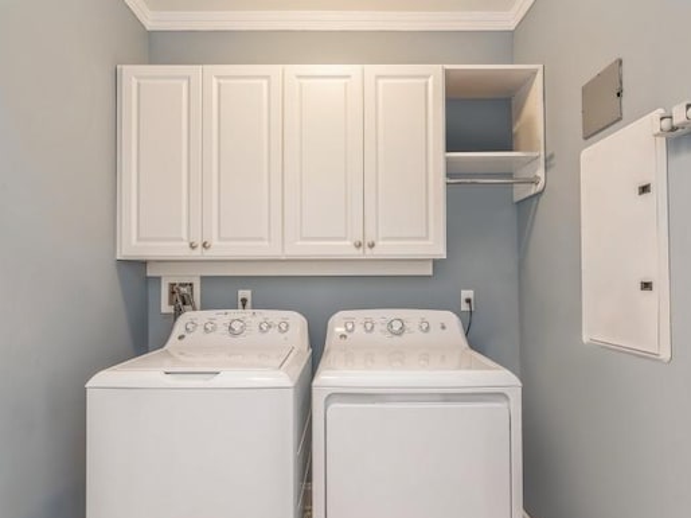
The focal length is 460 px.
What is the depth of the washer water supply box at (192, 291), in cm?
239.8
